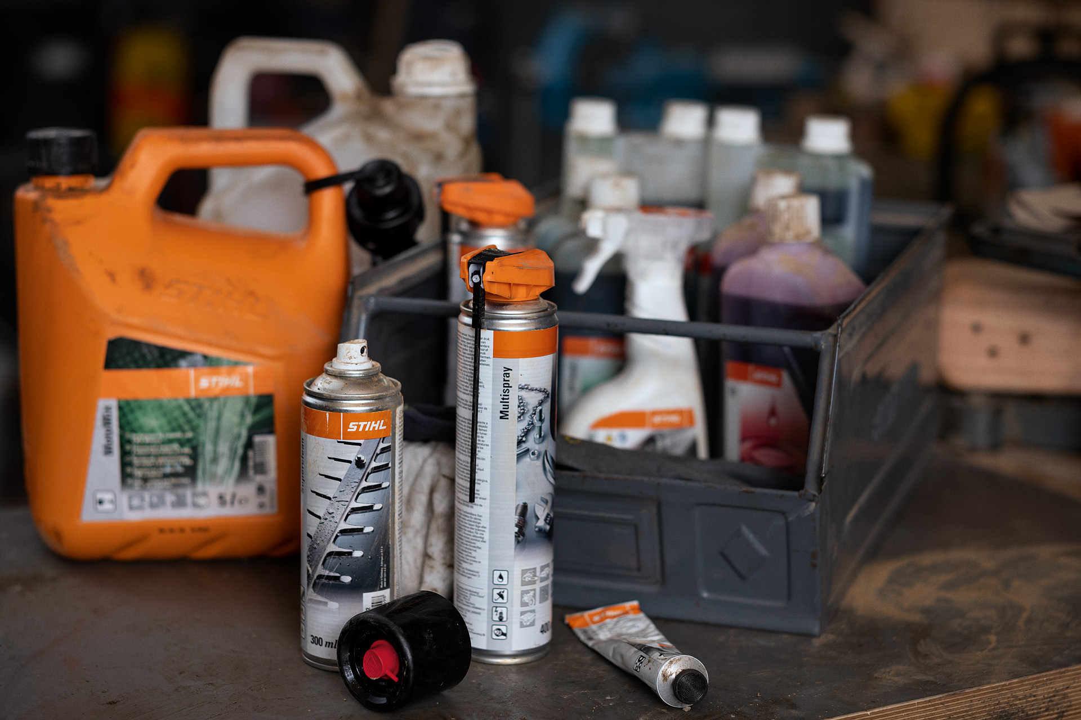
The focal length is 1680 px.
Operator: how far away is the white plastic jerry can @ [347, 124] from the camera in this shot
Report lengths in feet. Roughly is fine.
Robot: 5 ft.
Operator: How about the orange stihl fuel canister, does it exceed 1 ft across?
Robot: No.
